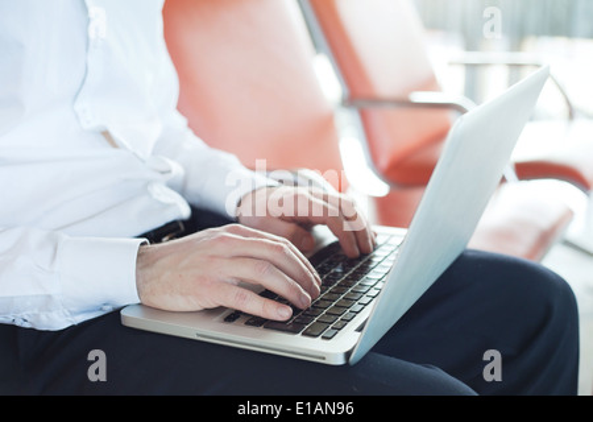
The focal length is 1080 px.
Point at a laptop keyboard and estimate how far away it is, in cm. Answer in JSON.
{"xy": [334, 293], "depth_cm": 96.2}
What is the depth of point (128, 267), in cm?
93.1
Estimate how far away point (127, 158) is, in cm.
109.3
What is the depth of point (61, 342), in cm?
94.4
